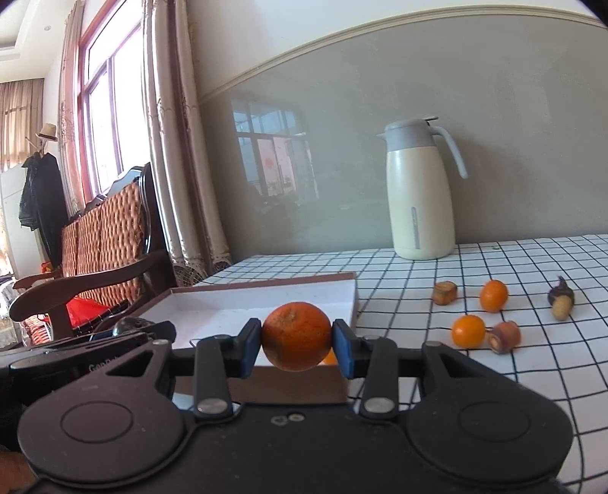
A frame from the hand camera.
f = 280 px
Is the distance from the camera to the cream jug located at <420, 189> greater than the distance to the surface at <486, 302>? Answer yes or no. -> yes
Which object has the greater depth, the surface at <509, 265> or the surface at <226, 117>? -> the surface at <226, 117>
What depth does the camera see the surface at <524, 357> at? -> 0.186 m
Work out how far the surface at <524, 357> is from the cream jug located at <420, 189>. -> 0.352 m
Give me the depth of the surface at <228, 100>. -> 0.750 m
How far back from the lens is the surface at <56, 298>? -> 0.531 m
